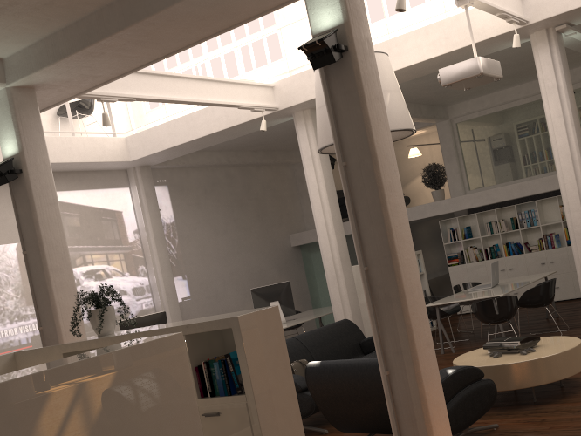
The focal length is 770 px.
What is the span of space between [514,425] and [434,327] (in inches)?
343

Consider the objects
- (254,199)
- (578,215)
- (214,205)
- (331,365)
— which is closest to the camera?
(331,365)

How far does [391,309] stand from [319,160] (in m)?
8.23

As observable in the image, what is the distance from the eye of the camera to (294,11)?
1515 centimetres

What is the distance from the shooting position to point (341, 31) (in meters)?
6.82

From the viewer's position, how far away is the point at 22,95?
32.1ft

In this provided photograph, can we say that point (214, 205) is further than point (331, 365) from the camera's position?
Yes

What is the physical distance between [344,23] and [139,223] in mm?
11622

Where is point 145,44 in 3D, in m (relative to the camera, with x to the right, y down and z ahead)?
(-1.64, -1.96, 9.00)

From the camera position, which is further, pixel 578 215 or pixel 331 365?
pixel 578 215

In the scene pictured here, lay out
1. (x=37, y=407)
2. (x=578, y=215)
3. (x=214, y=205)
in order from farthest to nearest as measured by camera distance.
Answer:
(x=214, y=205) > (x=578, y=215) > (x=37, y=407)

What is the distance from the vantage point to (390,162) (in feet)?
22.7

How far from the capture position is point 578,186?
11862 mm

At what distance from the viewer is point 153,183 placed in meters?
17.8

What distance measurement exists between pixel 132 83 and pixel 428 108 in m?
9.41

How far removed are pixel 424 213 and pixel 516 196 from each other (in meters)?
2.46

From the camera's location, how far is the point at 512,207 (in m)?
18.9

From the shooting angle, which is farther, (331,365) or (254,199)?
(254,199)

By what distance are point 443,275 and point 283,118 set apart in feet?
37.2

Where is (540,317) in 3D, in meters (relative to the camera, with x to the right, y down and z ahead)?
(5.32, 2.12, 16.09)

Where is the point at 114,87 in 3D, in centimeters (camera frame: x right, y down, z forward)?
(-248, -184, 1125)

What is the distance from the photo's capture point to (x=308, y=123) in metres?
14.8

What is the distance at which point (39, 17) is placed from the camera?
336 inches
